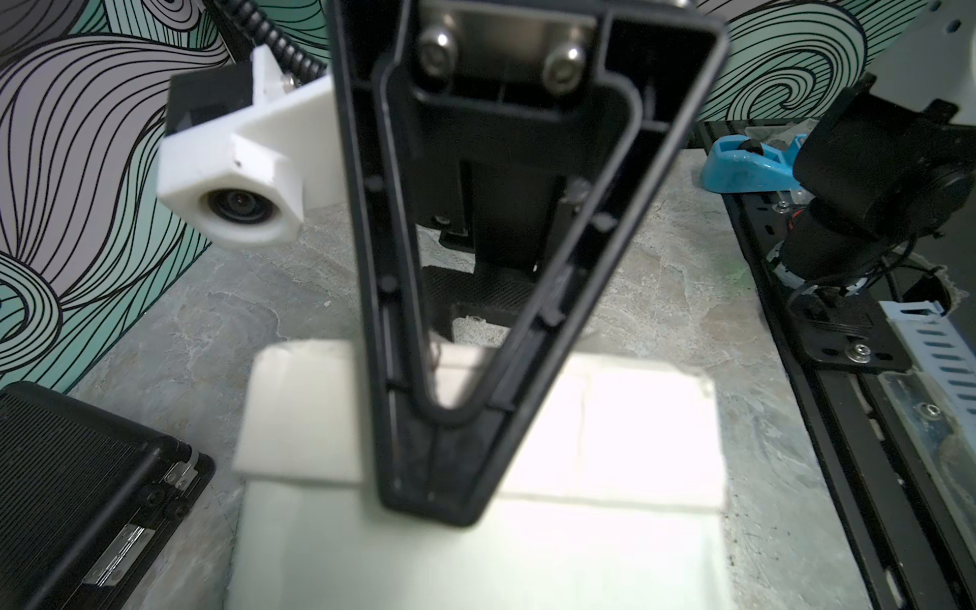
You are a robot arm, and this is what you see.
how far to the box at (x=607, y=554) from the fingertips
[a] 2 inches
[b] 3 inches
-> a
